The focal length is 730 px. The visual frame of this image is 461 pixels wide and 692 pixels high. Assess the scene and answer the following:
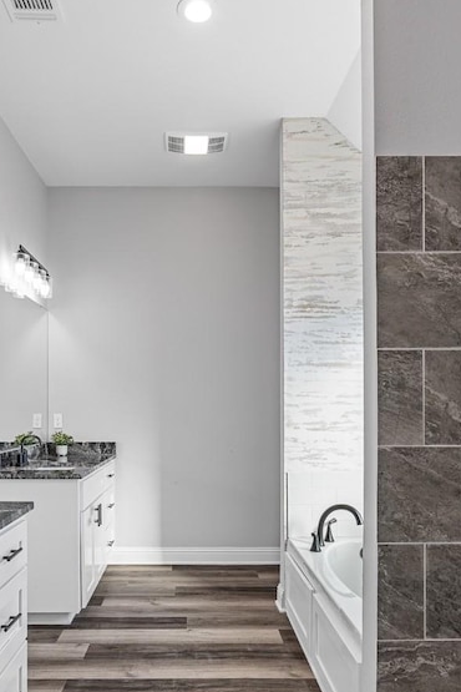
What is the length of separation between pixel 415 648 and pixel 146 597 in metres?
2.58

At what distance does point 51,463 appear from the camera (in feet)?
14.3

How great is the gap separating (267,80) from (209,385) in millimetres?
2283

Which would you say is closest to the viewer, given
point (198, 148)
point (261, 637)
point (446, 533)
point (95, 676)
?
point (446, 533)

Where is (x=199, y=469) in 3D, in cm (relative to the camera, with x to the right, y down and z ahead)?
(-23, 91, 526)

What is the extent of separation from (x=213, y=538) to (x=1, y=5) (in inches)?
143

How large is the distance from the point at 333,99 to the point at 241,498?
2746 mm

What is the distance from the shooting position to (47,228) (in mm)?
5374

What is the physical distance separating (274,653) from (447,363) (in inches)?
74.1

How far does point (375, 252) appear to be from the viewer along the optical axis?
207 centimetres

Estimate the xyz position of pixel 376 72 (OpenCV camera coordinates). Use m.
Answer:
(0.40, -0.75, 2.12)

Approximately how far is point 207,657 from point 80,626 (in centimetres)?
81

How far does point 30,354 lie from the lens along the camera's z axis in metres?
4.78

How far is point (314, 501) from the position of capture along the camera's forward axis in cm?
398

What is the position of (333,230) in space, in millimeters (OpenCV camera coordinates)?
(568, -636, 4167)

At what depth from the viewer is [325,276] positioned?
4153 millimetres

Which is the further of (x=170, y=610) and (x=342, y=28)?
(x=170, y=610)

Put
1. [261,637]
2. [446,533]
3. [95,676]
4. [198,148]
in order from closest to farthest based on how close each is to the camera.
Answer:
[446,533] → [95,676] → [261,637] → [198,148]

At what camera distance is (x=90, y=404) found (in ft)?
17.3

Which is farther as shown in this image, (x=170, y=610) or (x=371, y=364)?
(x=170, y=610)

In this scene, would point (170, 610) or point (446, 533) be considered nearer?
point (446, 533)

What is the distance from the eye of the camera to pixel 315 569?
3131 millimetres

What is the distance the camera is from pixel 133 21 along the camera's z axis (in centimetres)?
313
